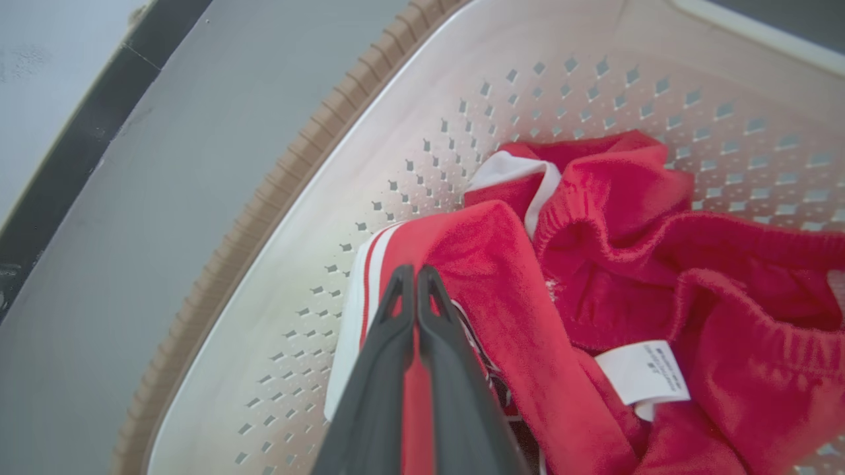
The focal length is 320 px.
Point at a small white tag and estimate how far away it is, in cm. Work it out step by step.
Pixel: (638, 365)
Edge pixels: (617, 392), (675, 359)
Span in pixels = √((675 − 617)² + (392 − 359)²) = 67 px
Real span ≈ 3.1 cm
Depth = focal length × real span ÷ span in pixels = 320 × 3.1 ÷ 67 = 14.8 cm
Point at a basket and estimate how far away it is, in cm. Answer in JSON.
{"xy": [485, 73], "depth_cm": 15.1}
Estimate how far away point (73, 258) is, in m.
0.384
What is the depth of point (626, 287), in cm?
17.1
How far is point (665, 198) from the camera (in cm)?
14.1
